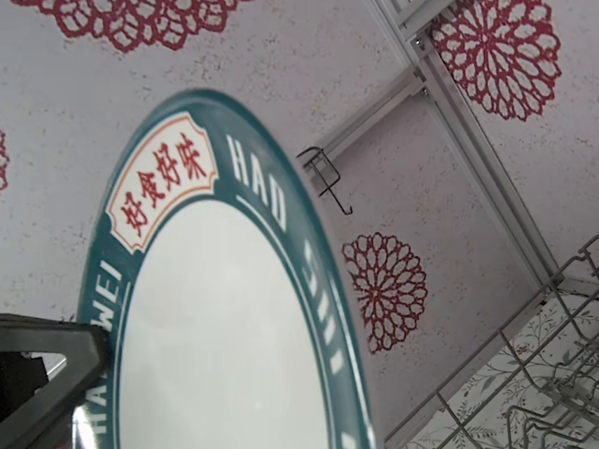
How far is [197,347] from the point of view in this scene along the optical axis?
155mm

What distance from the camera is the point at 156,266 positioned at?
0.173m

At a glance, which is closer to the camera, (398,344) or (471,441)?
(471,441)

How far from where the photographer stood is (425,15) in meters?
0.585

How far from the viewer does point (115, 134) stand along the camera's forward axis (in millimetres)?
617

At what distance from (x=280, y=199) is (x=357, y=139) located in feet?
1.907

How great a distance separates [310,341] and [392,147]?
0.609 meters

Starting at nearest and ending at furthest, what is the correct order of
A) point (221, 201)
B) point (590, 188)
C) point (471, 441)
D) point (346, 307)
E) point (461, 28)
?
point (346, 307), point (221, 201), point (471, 441), point (590, 188), point (461, 28)

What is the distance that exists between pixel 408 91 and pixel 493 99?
113 mm

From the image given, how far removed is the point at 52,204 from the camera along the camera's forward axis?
1.986 feet

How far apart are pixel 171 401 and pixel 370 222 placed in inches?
21.38

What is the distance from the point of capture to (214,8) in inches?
25.06

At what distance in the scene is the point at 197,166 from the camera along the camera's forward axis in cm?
14.6

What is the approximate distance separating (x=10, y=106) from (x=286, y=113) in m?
0.315

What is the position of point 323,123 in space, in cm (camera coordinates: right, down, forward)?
(3.7, -12.6, 66.6)

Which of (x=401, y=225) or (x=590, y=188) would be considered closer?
(x=590, y=188)

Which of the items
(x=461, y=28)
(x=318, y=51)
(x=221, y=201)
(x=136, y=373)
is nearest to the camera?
(x=221, y=201)

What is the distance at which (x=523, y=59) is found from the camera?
0.530 meters

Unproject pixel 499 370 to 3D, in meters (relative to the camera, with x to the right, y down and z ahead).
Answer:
(0.278, 0.189, 0.605)

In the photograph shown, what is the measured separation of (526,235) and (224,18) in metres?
0.517

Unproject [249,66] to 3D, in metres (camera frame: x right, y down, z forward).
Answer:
(-0.059, -0.186, 0.647)

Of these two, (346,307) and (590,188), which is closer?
(346,307)

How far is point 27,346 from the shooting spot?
0.642 ft
